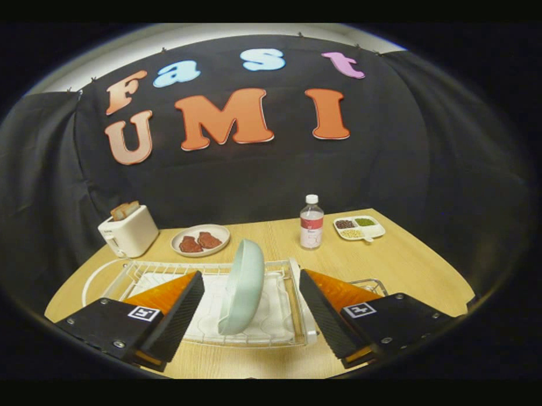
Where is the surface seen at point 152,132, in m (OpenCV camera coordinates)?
(-0.465, -0.335, 0.612)

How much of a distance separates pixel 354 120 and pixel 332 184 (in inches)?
12.25

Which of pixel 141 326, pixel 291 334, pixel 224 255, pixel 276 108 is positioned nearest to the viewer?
pixel 141 326

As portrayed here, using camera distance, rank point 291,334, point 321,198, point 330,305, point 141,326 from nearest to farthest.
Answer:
point 141,326 → point 330,305 → point 291,334 → point 321,198

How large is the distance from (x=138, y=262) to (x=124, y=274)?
0.184 feet

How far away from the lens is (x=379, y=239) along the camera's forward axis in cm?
51.1

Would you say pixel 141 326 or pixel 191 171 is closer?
pixel 141 326

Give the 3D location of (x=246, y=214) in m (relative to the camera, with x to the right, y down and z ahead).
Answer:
(-0.096, 0.054, 0.746)

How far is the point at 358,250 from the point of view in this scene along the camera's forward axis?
0.474m

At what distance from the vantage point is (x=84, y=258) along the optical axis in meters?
0.572

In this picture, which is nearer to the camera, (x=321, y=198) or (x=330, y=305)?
(x=330, y=305)

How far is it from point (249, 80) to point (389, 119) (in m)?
0.590

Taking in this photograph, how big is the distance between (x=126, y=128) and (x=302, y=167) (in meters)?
0.772

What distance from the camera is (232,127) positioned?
2.054 feet

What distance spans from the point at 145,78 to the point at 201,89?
0.307 meters

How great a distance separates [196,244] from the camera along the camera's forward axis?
0.540 m

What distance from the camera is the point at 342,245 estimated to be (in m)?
0.512

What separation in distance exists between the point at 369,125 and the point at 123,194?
1150 mm

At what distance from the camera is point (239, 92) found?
57.8cm

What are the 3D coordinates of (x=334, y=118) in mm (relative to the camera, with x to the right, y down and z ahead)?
(248, -358, 624)

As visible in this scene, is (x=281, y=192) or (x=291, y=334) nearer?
(x=291, y=334)

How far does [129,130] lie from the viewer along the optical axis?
0.597 meters

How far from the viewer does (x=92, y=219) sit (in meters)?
0.648
